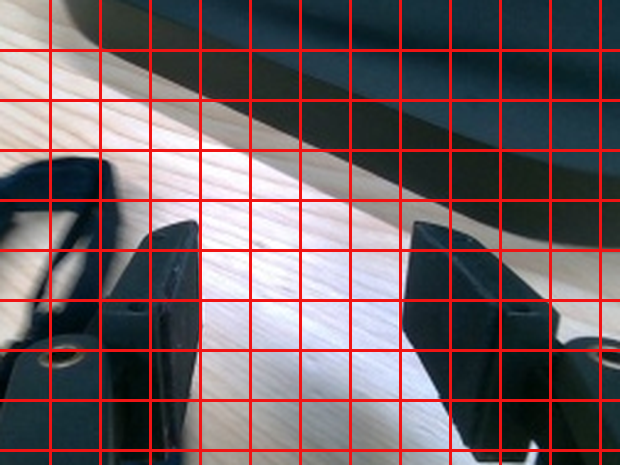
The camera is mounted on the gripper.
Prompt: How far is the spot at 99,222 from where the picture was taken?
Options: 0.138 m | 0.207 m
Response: 0.138 m

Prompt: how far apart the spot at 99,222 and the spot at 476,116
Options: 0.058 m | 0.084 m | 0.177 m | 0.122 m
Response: 0.122 m

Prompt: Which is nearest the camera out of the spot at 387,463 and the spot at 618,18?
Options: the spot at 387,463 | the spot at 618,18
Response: the spot at 387,463

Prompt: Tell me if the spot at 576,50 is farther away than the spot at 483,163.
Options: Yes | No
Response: Yes

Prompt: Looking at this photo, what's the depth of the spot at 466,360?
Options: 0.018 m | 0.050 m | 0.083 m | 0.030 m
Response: 0.083 m

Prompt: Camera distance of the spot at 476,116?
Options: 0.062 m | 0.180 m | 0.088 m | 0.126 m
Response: 0.180 m

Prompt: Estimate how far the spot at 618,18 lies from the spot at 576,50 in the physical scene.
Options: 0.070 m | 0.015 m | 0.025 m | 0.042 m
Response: 0.025 m

